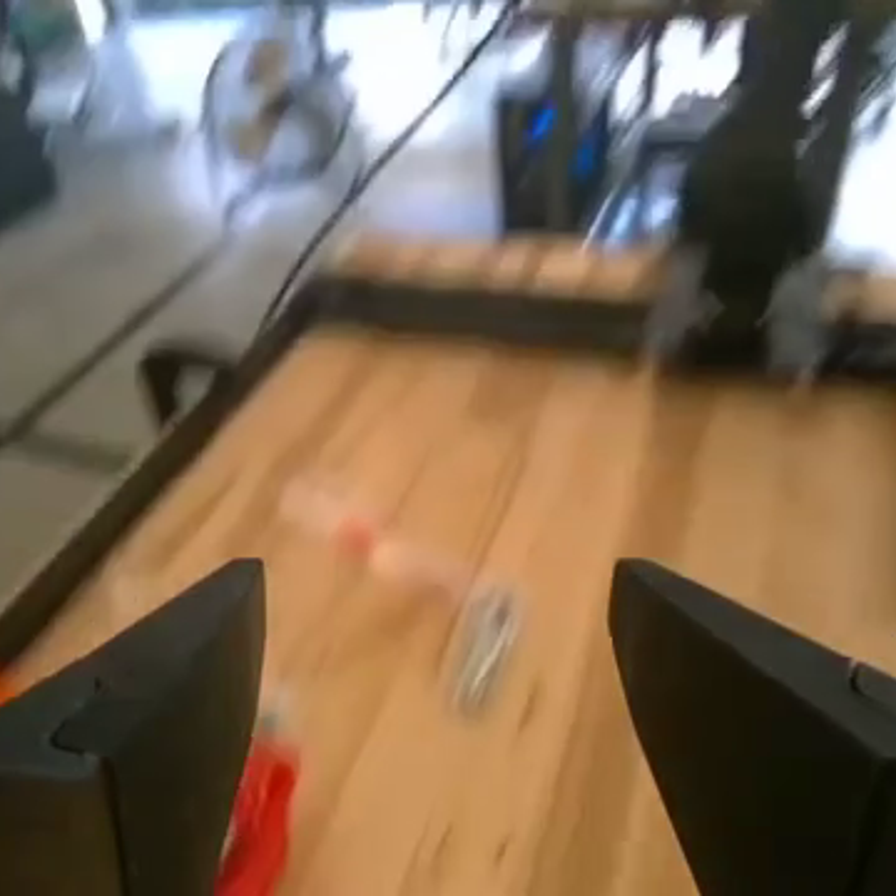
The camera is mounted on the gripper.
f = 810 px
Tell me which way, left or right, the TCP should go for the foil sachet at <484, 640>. right
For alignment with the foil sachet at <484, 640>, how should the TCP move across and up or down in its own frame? 4.8 cm right and 19.7 cm down
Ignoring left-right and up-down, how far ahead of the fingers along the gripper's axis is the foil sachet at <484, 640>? 29.4 cm
